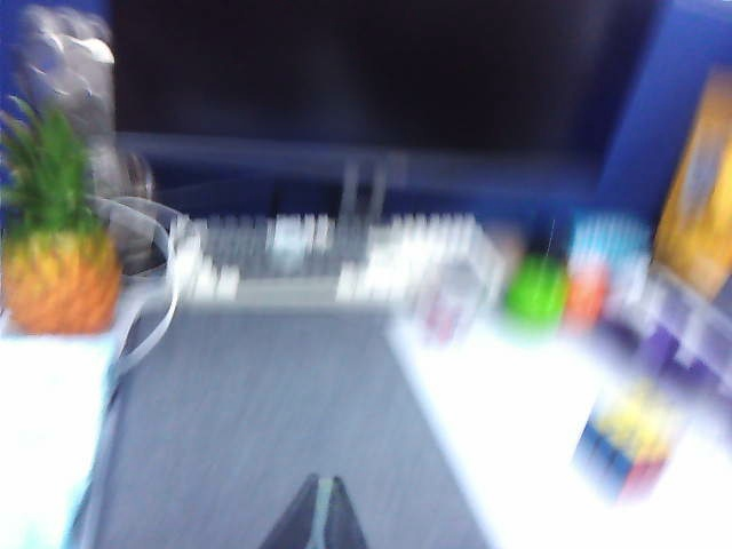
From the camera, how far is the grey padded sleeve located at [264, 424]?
0.443 meters
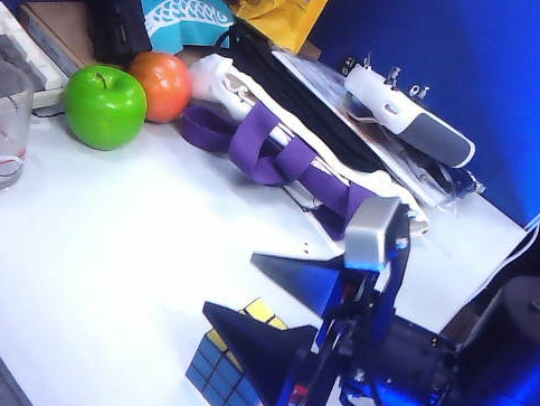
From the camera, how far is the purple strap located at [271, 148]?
0.549 meters
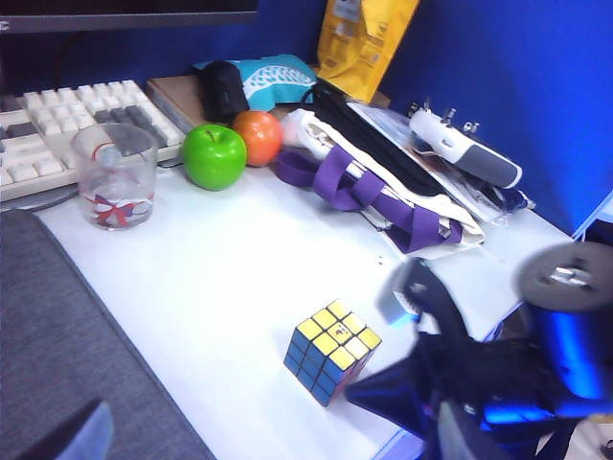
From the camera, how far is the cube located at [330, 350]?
0.360 meters
